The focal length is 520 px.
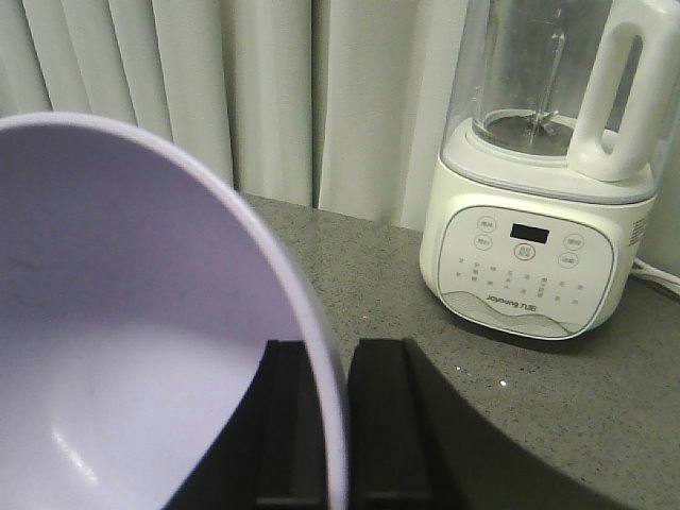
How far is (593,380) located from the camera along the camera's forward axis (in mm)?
492

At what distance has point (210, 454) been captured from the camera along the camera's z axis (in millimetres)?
74

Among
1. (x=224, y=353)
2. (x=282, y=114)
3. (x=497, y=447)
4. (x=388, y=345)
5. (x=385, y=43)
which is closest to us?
(x=497, y=447)

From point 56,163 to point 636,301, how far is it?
0.63m

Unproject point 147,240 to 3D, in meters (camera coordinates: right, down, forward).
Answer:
(-0.050, 0.001, 0.135)

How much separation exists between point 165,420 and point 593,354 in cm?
48.4

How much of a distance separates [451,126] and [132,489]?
479mm

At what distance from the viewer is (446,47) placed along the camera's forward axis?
0.60 meters

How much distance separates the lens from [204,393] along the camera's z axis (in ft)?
0.47

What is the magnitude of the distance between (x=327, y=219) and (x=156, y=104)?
0.31 m

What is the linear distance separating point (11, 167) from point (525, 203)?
408 mm

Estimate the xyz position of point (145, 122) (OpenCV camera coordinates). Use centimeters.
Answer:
(-29.8, -17.5, 80.0)

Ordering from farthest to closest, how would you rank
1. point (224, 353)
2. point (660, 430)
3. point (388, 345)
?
point (660, 430)
point (224, 353)
point (388, 345)

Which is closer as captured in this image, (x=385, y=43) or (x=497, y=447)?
(x=497, y=447)

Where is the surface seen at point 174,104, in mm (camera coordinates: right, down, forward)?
(-242, -193, 763)

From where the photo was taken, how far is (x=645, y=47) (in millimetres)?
405

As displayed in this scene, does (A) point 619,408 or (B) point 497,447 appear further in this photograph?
(A) point 619,408

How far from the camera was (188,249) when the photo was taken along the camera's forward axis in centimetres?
13.2

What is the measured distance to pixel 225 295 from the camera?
0.443ft

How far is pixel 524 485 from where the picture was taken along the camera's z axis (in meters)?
0.06

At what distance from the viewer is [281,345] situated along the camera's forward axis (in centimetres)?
10.5

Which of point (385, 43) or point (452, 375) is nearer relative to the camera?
point (452, 375)

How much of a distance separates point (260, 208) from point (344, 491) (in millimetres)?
704
